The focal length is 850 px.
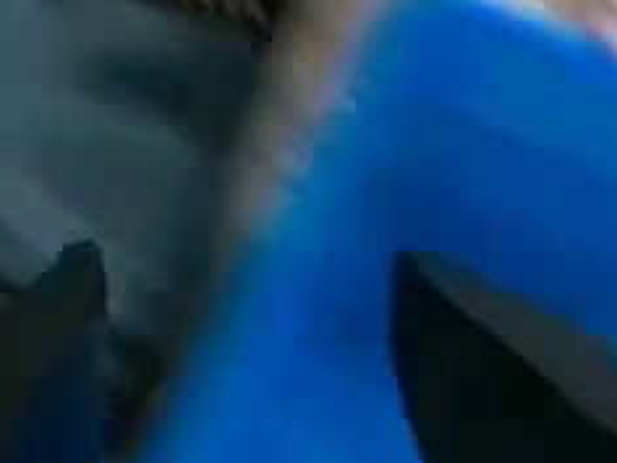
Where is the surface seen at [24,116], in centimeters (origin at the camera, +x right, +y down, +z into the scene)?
(-7.6, -3.0, 21.6)

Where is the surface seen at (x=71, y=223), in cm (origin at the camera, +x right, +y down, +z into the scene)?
(-6.2, -0.2, 21.7)

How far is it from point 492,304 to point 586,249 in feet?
0.41

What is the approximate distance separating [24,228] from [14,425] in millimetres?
166

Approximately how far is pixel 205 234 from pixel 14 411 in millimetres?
153

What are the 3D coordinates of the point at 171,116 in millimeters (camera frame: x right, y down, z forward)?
(-36, -30, 214)

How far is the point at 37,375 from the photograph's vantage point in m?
0.07

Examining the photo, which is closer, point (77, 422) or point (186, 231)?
point (77, 422)

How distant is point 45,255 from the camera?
21.7 centimetres

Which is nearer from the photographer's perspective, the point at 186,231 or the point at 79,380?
the point at 79,380

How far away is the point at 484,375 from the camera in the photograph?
8.5 cm

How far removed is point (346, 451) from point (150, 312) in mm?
58

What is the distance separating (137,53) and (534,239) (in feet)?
0.35

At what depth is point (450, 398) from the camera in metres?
0.09

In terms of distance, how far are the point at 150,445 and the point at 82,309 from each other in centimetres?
14.5

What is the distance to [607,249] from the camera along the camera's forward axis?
20.7cm

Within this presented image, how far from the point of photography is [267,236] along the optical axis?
0.21 meters

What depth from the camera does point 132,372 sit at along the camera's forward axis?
218mm

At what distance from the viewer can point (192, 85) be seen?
0.699 feet

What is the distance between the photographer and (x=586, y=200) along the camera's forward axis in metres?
0.20
